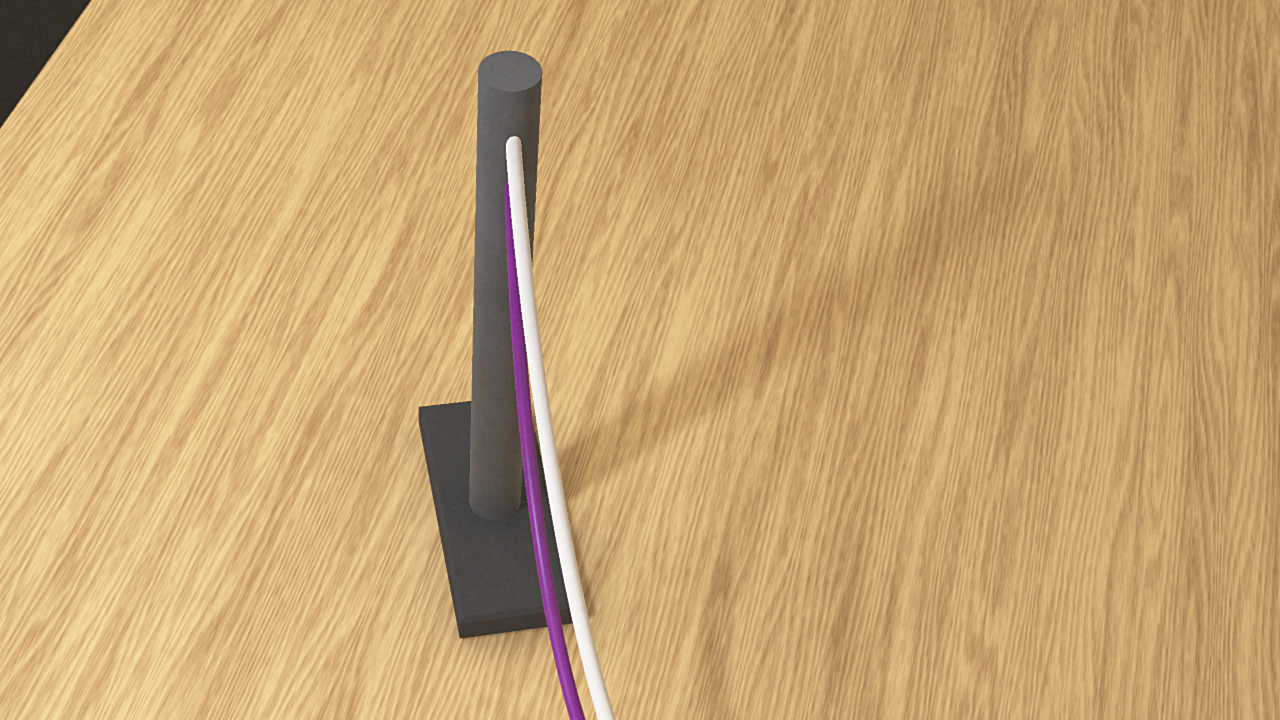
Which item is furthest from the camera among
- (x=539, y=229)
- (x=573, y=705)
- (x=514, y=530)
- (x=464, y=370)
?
(x=539, y=229)

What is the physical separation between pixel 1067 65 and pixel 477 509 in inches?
18.96

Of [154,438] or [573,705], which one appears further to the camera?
[154,438]

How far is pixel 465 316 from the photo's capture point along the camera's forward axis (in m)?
0.98

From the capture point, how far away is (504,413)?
823 millimetres

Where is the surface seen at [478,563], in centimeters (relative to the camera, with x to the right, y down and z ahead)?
(-6.9, 8.7, 85.8)

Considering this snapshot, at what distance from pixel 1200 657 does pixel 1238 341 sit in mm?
202

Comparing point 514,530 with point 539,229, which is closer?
point 514,530

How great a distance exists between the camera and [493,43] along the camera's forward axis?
112.3cm

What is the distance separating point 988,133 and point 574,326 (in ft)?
0.91

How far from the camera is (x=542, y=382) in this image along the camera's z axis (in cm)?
71.7

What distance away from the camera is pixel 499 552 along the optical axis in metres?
0.86

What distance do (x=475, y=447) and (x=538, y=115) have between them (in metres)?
0.18

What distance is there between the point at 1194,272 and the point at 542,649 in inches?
16.40

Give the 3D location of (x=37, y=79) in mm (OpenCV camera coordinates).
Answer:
(-324, -151, 1073)

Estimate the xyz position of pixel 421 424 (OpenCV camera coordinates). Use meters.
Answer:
(-0.100, 0.030, 0.913)

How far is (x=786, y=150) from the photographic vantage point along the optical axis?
108.0 centimetres

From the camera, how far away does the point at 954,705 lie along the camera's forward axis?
0.84 meters

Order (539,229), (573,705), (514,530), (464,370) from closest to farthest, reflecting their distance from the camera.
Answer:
(573,705)
(514,530)
(464,370)
(539,229)

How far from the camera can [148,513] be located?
0.88 meters

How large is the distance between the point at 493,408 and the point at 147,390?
0.662 feet

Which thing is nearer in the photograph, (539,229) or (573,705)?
(573,705)

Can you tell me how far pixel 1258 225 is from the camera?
106.8cm
